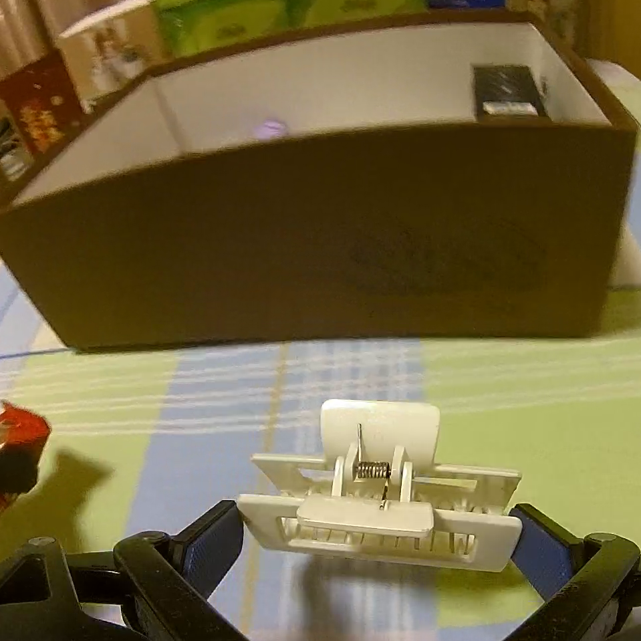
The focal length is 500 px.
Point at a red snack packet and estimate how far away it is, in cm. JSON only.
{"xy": [15, 428], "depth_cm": 19.4}
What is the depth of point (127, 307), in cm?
25.8
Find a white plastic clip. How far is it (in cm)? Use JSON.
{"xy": [345, 518], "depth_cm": 11.3}
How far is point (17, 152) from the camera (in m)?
1.036
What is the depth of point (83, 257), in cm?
22.7
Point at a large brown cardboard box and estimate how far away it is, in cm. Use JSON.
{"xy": [390, 216], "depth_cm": 19.7}
